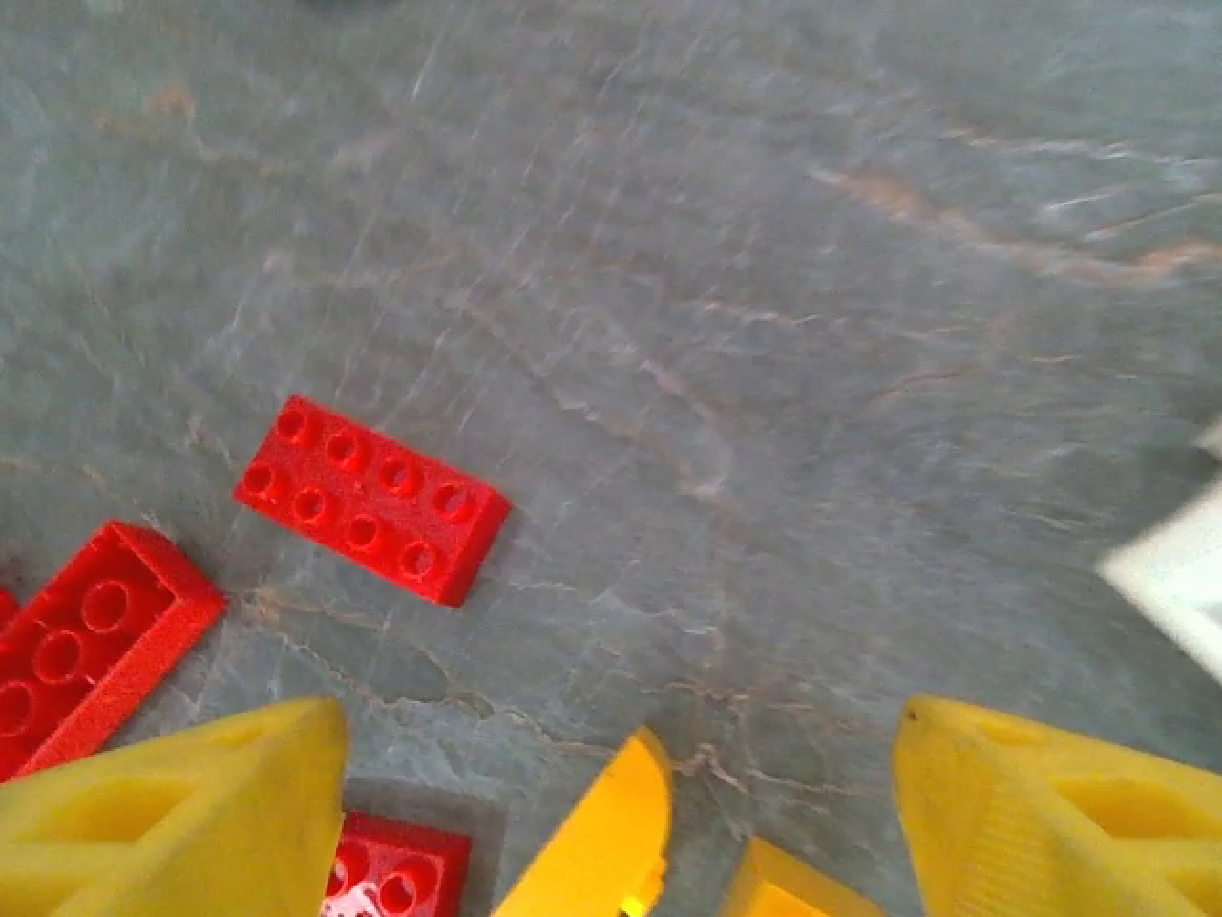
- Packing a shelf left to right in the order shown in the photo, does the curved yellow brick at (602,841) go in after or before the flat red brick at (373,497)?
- after
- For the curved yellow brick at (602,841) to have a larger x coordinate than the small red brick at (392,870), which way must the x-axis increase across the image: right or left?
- right
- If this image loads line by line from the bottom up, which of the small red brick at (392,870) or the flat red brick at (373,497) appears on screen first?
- the small red brick
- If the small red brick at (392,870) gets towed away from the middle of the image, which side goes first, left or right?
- left
